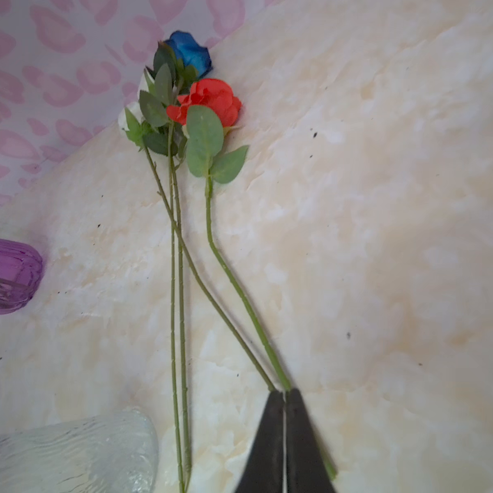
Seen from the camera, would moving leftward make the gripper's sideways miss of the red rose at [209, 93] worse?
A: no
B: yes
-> A
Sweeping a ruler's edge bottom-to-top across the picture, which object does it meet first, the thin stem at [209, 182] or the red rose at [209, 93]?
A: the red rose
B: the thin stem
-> B
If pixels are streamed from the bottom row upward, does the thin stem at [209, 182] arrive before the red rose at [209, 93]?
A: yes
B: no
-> A
